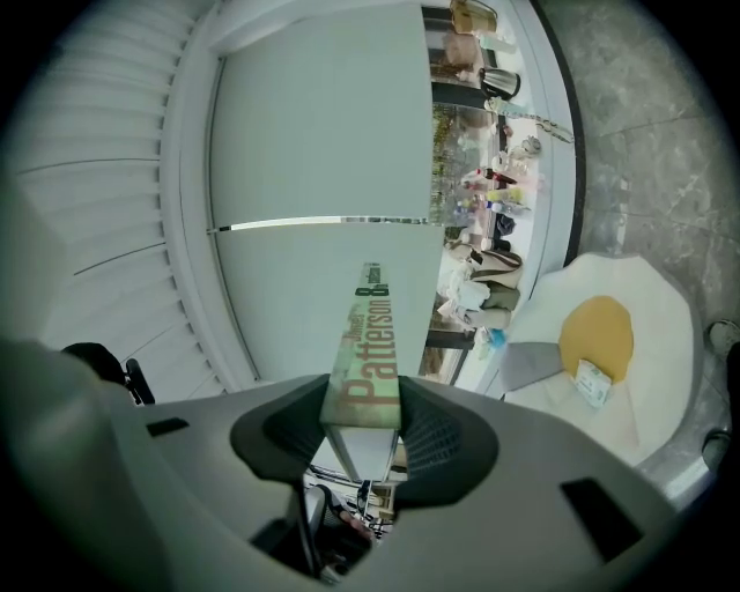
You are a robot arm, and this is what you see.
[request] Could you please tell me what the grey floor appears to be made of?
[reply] Stone or marble-look tile
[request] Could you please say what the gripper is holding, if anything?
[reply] The gripper is holding a book with "Patterson" printed on its spine.
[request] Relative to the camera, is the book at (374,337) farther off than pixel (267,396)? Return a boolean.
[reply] true
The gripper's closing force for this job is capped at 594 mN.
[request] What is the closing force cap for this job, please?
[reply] The closing force is capped at 594 mN.
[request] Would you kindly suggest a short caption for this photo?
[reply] Robot gripper near a cluttered windowsill
